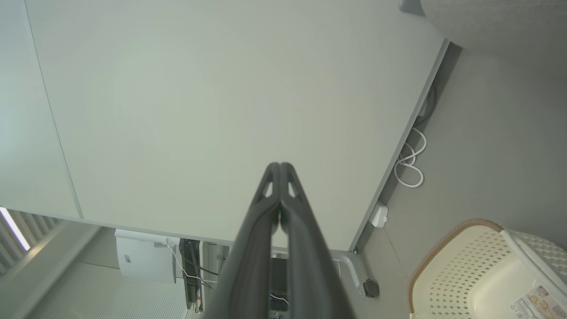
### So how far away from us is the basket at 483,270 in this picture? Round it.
43 cm from the camera.

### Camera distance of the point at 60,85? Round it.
Roughly 63 cm from the viewpoint.

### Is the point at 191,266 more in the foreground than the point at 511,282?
nope

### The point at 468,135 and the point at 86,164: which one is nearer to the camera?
Closer: the point at 468,135

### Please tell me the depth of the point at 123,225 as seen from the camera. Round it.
I'd estimate 91 cm.

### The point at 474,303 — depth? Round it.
46 cm from the camera.

